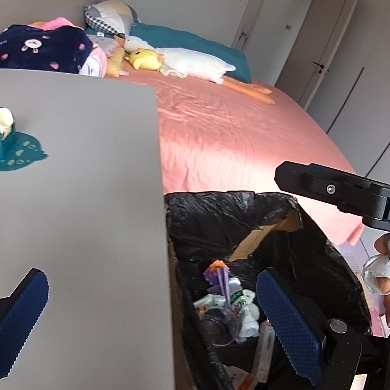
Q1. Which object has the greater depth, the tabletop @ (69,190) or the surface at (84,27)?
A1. The surface at (84,27)

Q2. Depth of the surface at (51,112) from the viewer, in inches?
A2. About 12.5 in

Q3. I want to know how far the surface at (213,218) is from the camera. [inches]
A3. About 18.2 in

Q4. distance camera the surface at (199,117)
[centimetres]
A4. About 116.8 cm

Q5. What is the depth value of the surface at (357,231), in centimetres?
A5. About 143.9 cm

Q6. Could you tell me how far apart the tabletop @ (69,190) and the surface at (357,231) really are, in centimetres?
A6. About 172.4 cm

